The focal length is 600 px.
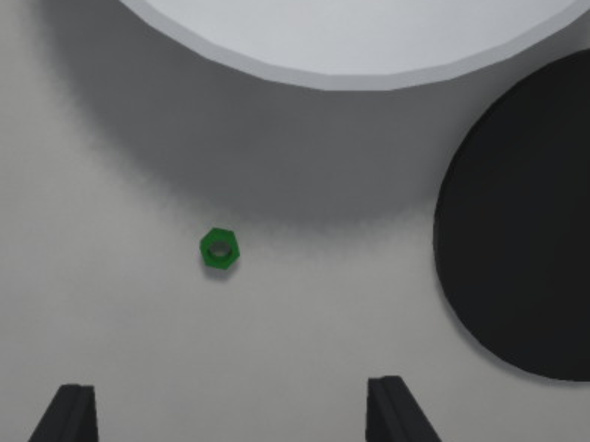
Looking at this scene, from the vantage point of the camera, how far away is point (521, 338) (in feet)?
0.59

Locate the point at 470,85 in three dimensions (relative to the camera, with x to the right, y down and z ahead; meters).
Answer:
(0.045, -0.036, 0.159)

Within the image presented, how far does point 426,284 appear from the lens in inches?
6.95

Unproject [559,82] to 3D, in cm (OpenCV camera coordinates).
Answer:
(6.7, -3.6, 15.7)

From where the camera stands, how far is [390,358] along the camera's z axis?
0.601ft

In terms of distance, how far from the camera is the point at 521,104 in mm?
158

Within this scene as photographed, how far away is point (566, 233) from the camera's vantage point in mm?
172

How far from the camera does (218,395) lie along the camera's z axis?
18.1cm

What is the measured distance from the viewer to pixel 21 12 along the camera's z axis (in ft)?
0.46

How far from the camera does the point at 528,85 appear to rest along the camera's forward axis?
0.16 meters

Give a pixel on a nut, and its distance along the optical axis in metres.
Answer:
[219, 260], 0.163 metres
